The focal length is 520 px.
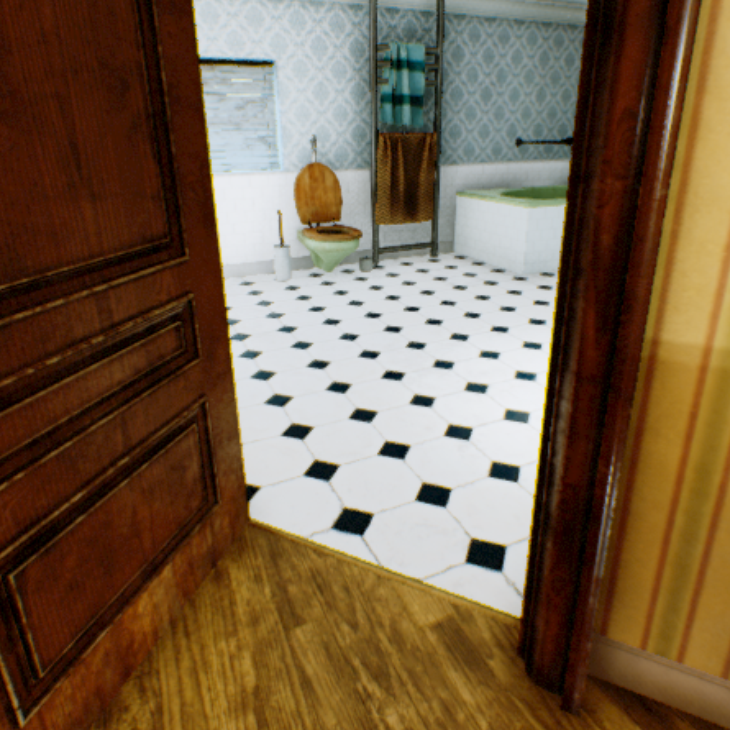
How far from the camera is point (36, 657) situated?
4.61 ft

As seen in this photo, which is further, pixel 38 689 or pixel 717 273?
pixel 38 689

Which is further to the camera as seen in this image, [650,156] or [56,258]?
[56,258]

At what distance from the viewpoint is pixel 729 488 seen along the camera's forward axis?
132 cm

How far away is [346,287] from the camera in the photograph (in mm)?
5735

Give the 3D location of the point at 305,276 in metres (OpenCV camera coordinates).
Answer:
(-0.70, -1.08, 6.21)

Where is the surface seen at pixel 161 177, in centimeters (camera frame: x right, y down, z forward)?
(-61, -57, 155)

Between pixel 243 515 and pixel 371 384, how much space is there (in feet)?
4.81

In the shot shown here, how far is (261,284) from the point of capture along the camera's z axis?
5.91 m

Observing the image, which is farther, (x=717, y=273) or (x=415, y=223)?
(x=415, y=223)

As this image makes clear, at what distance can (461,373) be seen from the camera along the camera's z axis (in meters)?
3.72

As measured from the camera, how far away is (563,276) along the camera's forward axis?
1.26 metres

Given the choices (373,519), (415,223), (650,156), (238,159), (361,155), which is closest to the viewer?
(650,156)

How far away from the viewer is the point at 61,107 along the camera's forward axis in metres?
1.20

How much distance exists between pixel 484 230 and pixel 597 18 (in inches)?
227

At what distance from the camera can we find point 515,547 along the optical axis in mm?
2220

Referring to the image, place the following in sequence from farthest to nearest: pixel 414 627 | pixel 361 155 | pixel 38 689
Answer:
1. pixel 361 155
2. pixel 414 627
3. pixel 38 689

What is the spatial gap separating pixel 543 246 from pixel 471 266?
0.90 meters

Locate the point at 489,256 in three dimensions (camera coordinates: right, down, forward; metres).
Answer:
(1.61, -1.42, 6.61)

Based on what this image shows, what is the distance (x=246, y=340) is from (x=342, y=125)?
3.21 m

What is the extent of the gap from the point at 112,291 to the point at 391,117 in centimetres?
544

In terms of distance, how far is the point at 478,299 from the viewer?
5.28m

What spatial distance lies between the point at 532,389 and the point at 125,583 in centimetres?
262
